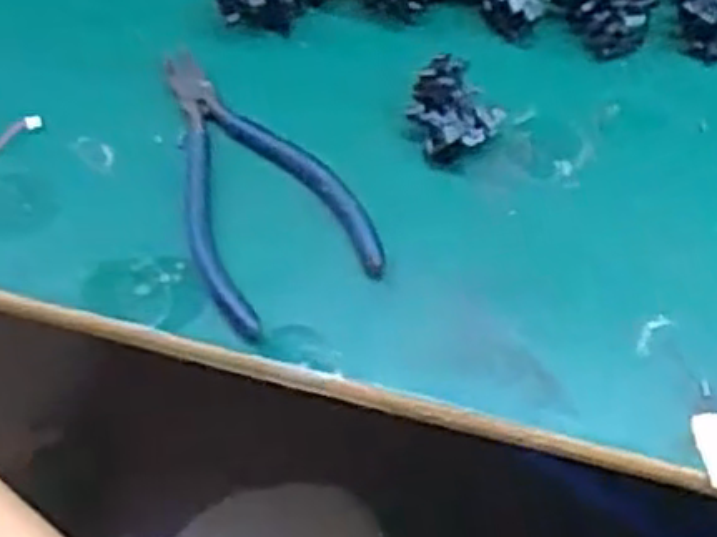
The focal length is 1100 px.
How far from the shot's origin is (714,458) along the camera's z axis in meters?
0.36

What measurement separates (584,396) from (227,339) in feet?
0.41

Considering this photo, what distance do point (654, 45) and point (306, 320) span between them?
0.585 feet

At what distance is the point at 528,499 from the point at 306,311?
417 mm

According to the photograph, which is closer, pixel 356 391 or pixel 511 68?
pixel 356 391

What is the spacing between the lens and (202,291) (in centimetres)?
39.6

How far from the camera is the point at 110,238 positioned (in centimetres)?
40.7

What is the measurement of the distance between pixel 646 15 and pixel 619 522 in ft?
1.36

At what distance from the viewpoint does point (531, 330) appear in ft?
1.27

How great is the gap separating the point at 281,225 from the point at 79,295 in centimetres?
7.7

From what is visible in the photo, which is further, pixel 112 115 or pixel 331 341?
pixel 112 115

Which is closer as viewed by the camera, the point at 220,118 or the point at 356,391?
the point at 356,391

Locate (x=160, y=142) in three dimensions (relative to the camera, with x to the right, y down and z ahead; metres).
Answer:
(-0.076, -0.048, 0.425)

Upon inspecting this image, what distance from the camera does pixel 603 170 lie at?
0.42 metres

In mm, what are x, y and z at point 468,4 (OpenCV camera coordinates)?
(44, -106, 440)

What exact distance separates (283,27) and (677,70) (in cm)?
15.8

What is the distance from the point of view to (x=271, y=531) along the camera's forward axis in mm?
663

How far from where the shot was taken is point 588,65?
432 millimetres

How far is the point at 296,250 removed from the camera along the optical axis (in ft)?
1.33

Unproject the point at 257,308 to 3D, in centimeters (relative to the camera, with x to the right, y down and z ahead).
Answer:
(-3.6, 1.4, 39.4)

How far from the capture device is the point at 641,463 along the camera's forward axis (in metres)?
0.37
